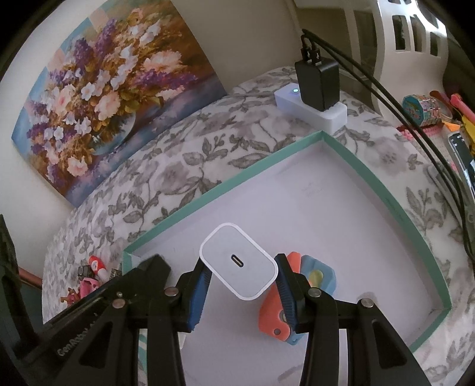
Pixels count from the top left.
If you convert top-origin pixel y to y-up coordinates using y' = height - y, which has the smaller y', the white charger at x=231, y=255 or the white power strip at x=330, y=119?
The white charger
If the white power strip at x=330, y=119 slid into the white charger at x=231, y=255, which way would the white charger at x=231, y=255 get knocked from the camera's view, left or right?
Left
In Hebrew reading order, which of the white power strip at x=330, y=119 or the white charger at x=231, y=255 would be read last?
The white charger
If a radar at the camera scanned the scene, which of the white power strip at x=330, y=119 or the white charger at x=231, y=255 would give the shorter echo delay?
The white charger
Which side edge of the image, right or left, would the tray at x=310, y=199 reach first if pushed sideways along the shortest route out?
Right
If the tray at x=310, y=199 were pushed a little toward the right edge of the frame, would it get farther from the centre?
Yes
